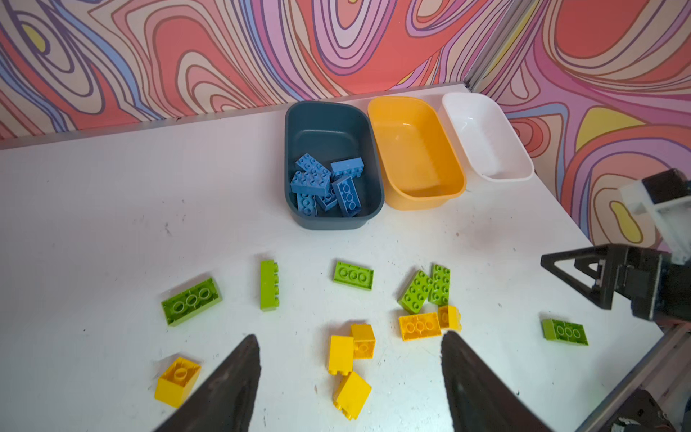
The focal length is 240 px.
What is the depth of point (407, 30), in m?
0.56
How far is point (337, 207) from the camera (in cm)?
45.4
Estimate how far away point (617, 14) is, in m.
0.47
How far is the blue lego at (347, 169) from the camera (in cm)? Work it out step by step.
True size ≈ 6.1 cm
Endpoints: (332, 172), (363, 166)
Size in pixels = √((363 − 332)² + (172 − 166)²) = 32 px
Distance from the camera = focal length × true size ÷ size in pixels = 240 × 6.1 ÷ 32 = 45.8 cm
